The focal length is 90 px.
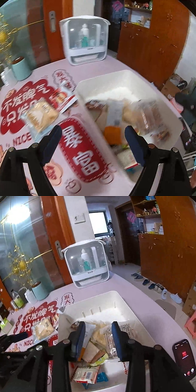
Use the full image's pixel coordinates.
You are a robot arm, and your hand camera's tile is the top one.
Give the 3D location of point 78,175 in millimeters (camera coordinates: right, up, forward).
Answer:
(-49, -203, 177)

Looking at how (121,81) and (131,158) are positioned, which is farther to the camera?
(121,81)

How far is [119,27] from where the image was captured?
209.3cm

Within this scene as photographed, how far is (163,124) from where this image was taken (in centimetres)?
23.4

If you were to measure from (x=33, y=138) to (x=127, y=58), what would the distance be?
2184mm

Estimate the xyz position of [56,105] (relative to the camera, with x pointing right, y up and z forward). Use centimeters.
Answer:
(-13.9, -2.4, 29.2)

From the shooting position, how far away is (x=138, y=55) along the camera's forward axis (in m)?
1.64

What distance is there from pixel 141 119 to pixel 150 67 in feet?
5.61

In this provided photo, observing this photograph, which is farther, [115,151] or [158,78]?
[158,78]

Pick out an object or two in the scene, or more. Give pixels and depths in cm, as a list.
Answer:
- red printed mat [83, 151]: 22.8 cm
- white bin [124, 73]: 36.7 cm
- pale green cup [21, 69]: 38.0 cm

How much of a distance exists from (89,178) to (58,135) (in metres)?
0.18

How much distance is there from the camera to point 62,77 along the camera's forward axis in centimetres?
44.5

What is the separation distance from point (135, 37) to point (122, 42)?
372 mm

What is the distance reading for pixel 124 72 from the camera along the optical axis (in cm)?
36.2

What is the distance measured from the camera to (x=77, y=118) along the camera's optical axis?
11.68 inches

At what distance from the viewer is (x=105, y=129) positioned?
22.3cm

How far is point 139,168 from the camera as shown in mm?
191

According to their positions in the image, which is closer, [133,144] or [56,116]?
[133,144]
